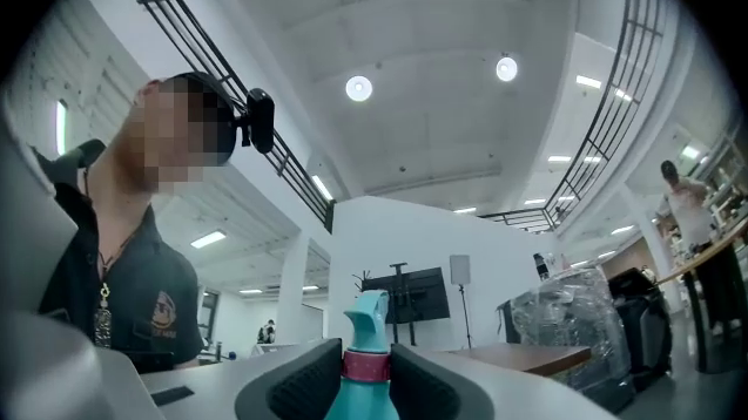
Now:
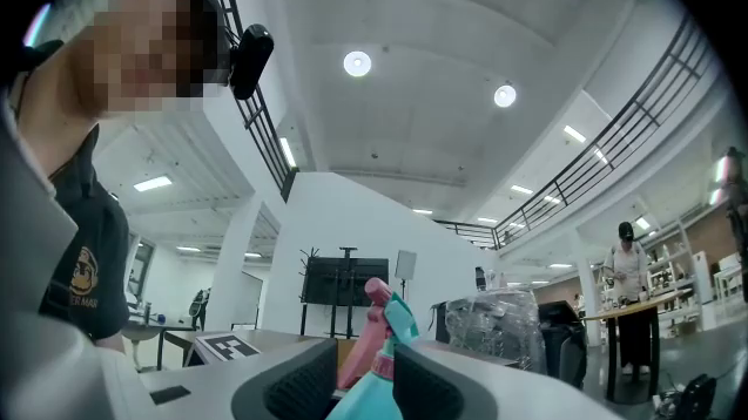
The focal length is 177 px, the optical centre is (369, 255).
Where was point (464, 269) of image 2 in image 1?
[523, 259]
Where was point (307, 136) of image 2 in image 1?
[335, 169]
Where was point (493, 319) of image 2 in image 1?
[563, 307]
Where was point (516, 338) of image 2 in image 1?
[590, 323]
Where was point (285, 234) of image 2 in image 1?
[336, 262]
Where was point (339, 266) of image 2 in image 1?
[393, 284]
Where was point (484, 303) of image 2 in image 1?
[549, 291]
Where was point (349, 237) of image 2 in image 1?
[397, 253]
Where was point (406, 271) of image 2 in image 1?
[462, 276]
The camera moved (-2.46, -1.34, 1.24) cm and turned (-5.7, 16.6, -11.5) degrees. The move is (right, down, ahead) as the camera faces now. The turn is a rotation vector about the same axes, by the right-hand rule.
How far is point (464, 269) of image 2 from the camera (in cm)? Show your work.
Match in image 1: (523, 259)
Lens distortion: too large to triangulate
Estimated depth ~ 266.6 cm
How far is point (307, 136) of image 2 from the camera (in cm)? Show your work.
Match in image 1: (335, 169)
Lens distortion: too large to triangulate
Estimated depth ~ 340.4 cm
